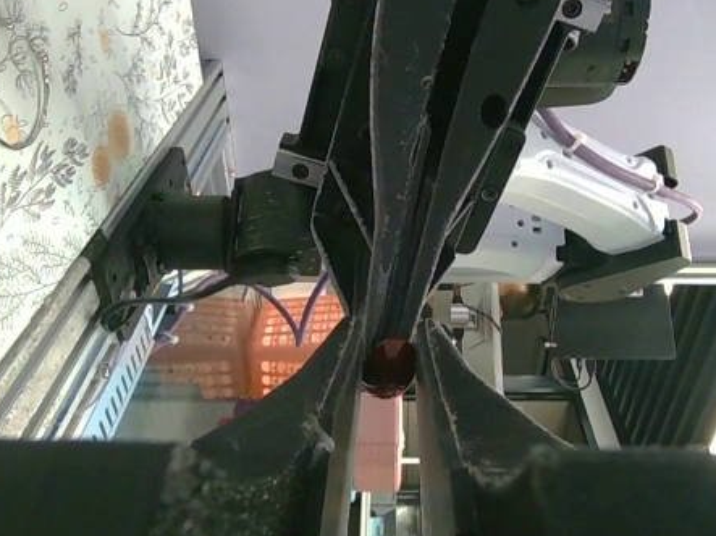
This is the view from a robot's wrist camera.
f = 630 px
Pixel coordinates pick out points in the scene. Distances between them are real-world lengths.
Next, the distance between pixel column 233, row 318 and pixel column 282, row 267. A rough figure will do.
Somewhere around 45 cm.

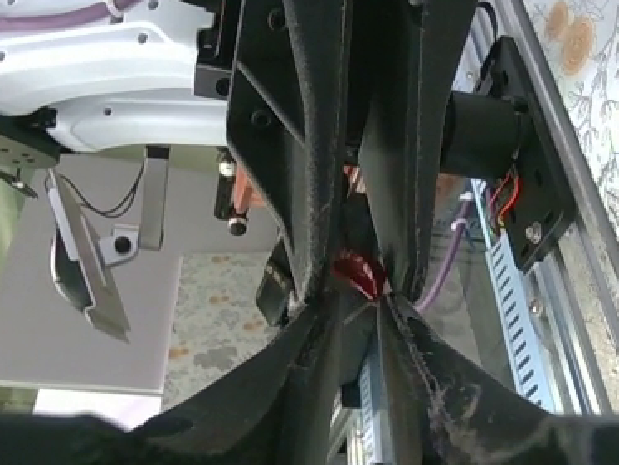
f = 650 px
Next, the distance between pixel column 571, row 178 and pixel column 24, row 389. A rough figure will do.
Somewhere around 232 cm.

